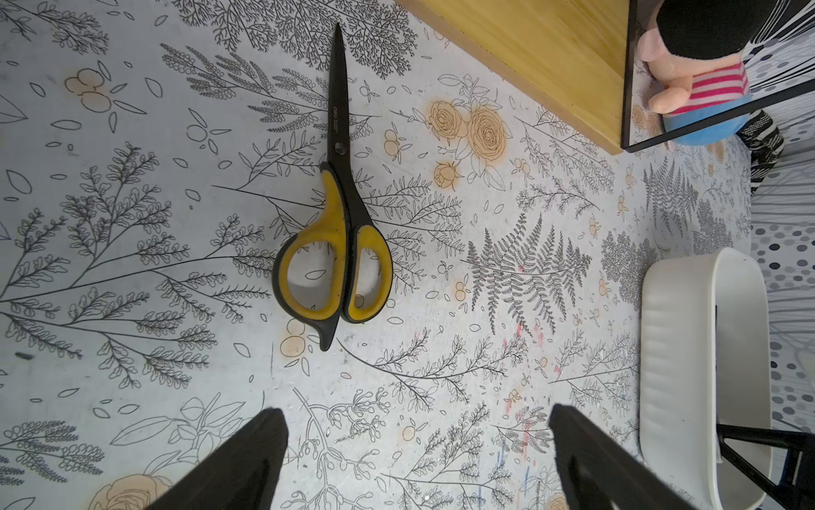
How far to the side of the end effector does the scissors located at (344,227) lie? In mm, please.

Left by 38 mm

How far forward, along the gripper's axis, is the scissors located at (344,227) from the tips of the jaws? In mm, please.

89 mm

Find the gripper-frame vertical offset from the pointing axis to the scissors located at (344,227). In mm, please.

Up by 29 mm

